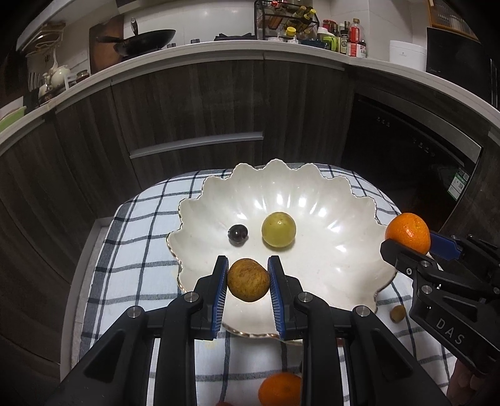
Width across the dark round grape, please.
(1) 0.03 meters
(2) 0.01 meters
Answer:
1
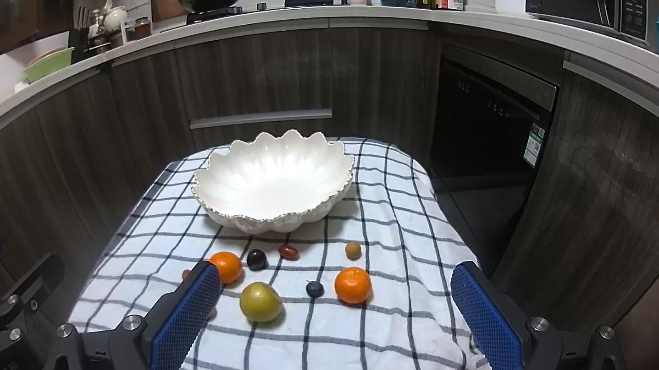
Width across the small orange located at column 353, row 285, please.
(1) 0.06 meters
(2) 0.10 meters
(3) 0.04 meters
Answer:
3
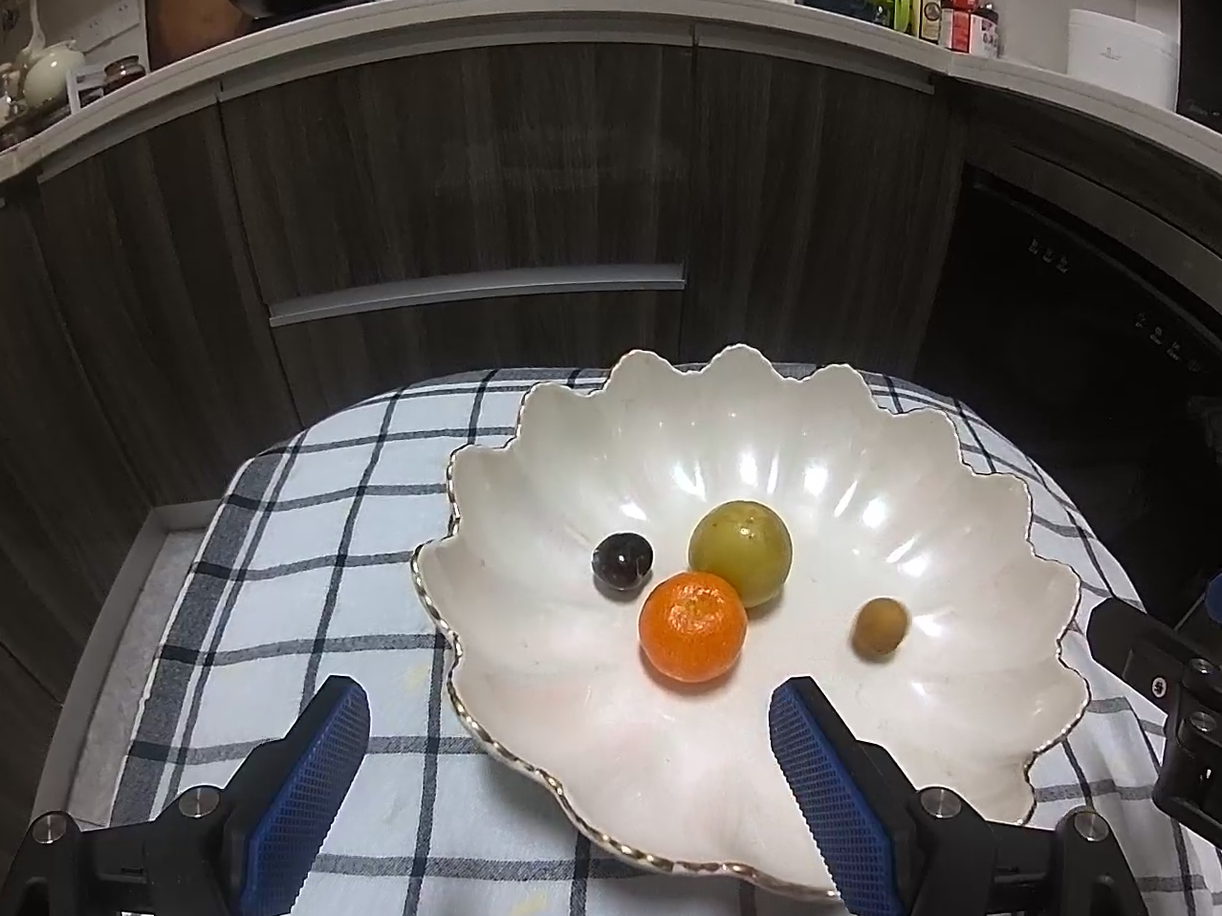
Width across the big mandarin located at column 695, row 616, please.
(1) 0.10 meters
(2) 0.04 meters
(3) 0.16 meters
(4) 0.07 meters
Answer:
2
